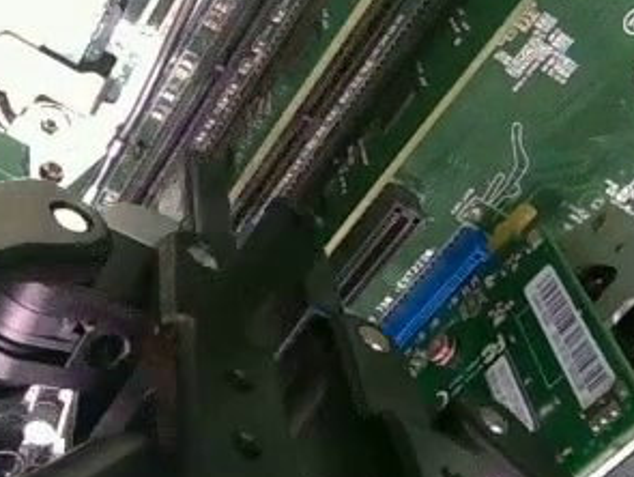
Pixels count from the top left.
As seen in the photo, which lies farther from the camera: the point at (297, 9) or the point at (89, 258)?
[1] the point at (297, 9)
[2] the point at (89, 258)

[1]

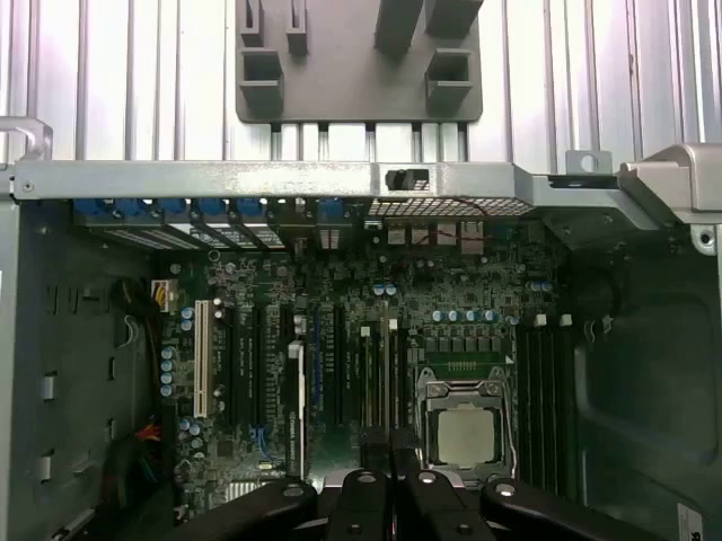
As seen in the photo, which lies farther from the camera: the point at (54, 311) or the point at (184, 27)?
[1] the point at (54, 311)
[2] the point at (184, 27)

[2]

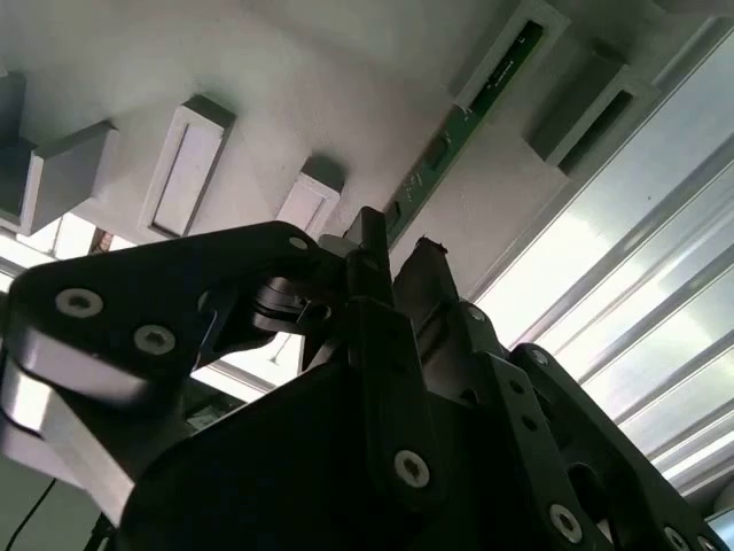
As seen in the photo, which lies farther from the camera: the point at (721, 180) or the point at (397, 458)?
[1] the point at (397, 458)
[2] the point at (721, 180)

[2]

